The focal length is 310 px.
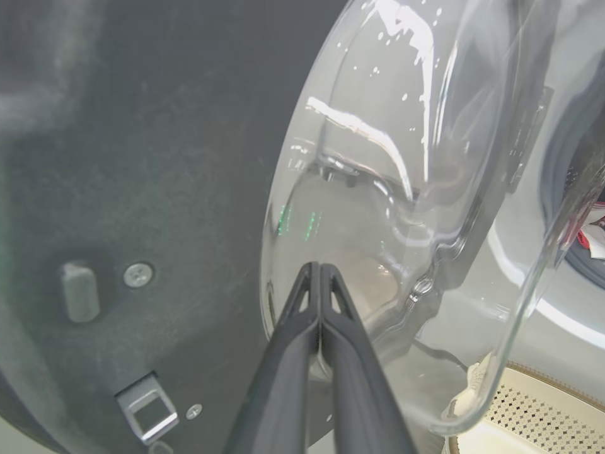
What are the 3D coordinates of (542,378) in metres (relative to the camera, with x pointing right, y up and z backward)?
(0.371, -0.233, -0.428)

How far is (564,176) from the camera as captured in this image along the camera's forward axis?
0.348 metres

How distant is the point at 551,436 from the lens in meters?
0.437

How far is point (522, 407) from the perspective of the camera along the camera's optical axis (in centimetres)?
45.6

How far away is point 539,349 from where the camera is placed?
0.439 metres

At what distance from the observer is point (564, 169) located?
348 mm

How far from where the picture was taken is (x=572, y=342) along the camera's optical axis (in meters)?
0.403

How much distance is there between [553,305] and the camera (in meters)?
0.403

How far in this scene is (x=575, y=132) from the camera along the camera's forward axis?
1.115 feet

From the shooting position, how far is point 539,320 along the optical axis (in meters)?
0.422
